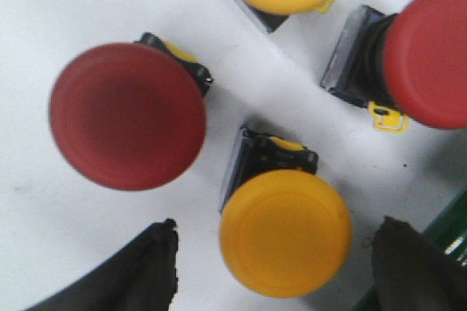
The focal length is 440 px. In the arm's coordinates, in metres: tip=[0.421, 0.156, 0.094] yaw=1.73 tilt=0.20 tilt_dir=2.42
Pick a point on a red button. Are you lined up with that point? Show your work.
Red button: at (128, 116)
Going straight down, the gripper lands at: (271, 261)
Offset right in the image: about -0.038 m
Offset up in the image: about 0.041 m
Image right, in the arm's axes = (cos(yaw), sin(yaw)) = (cos(1.73), sin(1.73)) = (-0.159, 0.987)
Image up, in the arm's axes = (-sin(yaw), cos(yaw)) = (-0.987, -0.159)
Move = offset right * image right + offset up * image up = -0.038 * (-0.159, 0.987) + 0.041 * (-0.987, -0.159) = (-0.034, -0.044) m
Goal = tip + move = (0.421, 0.156) + (-0.034, -0.044) = (0.387, 0.112) m
Distance to move = sqrt((-0.034)^2 + (-0.044)^2) = 0.056 m
Lined up (within 0.02 m)? 0.056 >= 0.02, so no
